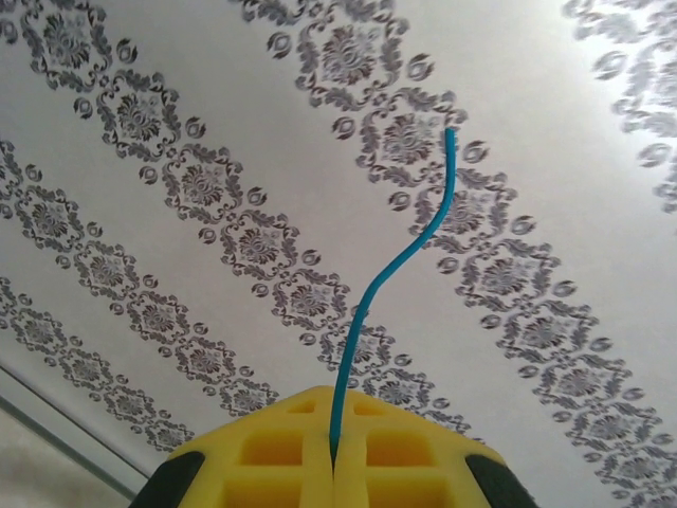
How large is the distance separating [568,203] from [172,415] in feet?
1.390

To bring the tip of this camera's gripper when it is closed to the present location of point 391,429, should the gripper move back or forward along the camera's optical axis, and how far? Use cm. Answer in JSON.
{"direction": "back", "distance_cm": 2.1}

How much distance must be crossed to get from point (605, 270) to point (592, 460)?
20.3 cm

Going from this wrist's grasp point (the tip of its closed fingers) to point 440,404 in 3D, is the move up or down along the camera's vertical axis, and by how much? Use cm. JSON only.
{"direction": "down", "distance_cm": 9.6}

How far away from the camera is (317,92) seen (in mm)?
252

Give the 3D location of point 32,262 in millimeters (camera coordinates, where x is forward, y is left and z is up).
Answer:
(369, 268, -5)

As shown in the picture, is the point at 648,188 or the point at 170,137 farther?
the point at 170,137

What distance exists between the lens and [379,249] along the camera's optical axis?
300 mm

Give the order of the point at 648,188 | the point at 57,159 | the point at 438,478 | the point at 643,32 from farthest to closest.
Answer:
the point at 57,159 → the point at 648,188 → the point at 643,32 → the point at 438,478

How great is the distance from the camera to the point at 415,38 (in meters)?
0.228

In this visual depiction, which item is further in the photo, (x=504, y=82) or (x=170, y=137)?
(x=170, y=137)

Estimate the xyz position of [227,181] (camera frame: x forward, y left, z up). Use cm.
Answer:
(29.4, 7.3, 5.4)

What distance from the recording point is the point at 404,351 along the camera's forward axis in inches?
13.54

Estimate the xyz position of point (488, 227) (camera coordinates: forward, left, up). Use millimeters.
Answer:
(276, -104, 20)

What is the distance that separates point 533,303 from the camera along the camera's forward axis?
299mm

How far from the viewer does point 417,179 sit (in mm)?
269

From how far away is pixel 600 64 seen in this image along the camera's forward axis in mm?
218

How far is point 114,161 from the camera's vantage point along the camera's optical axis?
302 mm

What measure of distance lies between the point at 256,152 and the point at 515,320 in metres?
0.223

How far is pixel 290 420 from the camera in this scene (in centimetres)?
7.5

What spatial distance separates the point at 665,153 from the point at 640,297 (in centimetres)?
10.1

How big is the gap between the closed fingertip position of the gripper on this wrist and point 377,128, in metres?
0.201

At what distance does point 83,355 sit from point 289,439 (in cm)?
43.3

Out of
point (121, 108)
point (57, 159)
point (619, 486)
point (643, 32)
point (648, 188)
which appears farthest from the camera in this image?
point (619, 486)

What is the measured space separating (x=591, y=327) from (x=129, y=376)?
1.388 feet

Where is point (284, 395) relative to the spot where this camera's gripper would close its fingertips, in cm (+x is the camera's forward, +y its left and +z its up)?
(30.5, 4.6, -9.8)

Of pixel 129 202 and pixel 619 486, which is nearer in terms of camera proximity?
pixel 129 202
